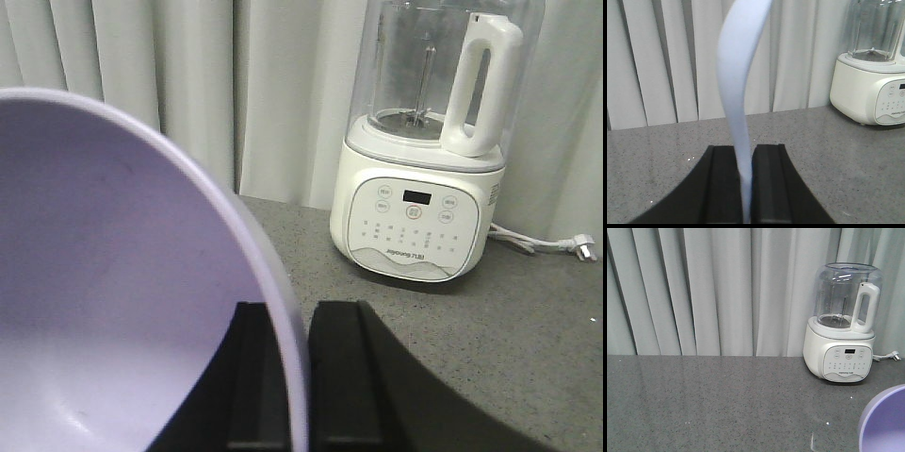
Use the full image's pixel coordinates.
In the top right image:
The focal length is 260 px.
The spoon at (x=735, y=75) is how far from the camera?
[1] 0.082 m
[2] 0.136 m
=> [1]
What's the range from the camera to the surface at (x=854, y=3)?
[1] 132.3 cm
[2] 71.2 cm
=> [2]
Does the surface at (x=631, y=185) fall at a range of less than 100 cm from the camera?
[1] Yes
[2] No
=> [1]
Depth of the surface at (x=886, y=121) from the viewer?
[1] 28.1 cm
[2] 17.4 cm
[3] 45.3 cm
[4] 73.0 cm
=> [4]
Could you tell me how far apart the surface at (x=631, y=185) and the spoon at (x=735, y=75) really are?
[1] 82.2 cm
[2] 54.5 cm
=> [2]
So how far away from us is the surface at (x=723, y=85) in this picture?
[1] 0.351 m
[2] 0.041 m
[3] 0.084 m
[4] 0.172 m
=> [3]
